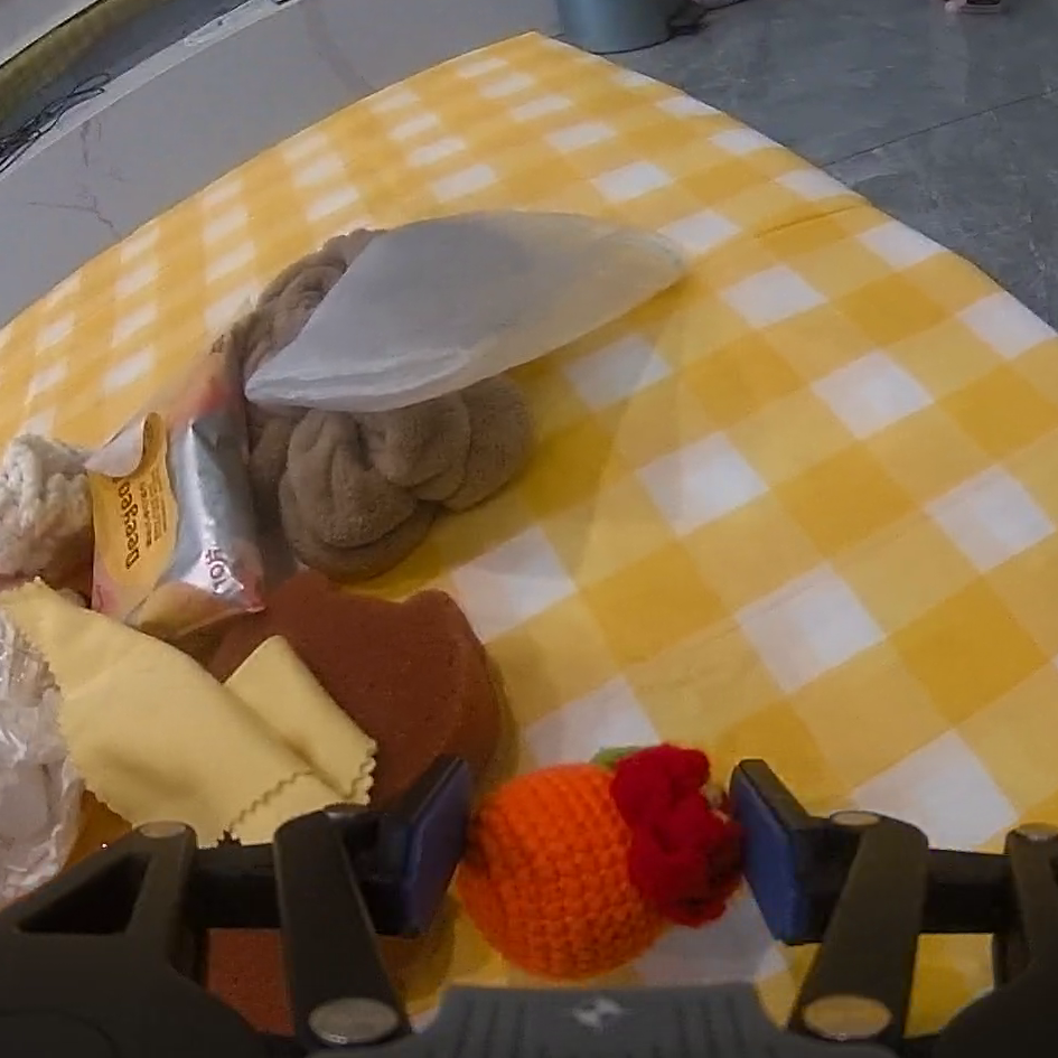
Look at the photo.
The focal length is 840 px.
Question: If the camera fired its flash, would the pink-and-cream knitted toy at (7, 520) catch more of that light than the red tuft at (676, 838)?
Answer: no

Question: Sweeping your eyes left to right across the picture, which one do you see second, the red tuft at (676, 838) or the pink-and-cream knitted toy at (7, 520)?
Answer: the red tuft

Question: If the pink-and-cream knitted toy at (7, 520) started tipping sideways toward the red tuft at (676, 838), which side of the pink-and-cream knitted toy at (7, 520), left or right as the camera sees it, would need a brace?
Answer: right

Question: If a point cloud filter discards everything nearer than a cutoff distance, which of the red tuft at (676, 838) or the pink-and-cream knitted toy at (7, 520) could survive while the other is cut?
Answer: the pink-and-cream knitted toy

